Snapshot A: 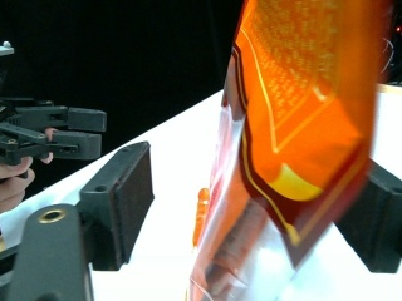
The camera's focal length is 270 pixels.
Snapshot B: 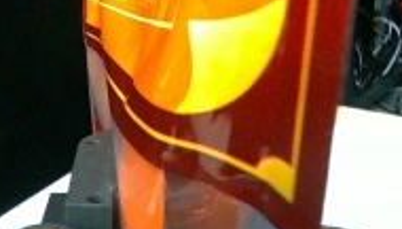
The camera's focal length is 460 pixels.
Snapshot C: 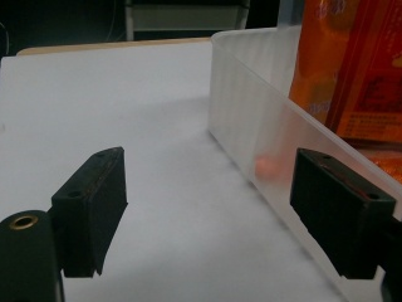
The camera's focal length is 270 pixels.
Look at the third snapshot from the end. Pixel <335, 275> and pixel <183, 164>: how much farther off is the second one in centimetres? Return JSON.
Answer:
{"value_cm": 16.8}
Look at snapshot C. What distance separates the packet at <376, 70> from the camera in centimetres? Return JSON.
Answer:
{"value_cm": 19.2}
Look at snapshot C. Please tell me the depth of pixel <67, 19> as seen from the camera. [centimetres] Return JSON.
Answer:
{"value_cm": 141.5}
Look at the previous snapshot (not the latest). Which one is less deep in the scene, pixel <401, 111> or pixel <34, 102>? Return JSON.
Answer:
{"value": "pixel <34, 102>"}
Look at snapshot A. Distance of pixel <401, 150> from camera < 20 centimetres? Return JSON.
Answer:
{"value": false}
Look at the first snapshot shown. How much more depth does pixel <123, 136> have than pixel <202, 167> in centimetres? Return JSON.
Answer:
{"value_cm": 94.9}
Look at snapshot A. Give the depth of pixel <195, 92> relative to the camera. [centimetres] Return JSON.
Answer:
{"value_cm": 143.4}
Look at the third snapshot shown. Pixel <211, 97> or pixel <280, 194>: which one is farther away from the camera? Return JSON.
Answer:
{"value": "pixel <211, 97>"}
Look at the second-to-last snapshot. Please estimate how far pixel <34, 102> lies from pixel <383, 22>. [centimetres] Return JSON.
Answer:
{"value_cm": 128.4}
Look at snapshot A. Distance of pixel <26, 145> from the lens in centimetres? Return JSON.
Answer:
{"value_cm": 23.5}
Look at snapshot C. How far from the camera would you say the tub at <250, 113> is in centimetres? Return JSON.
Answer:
{"value_cm": 20.3}
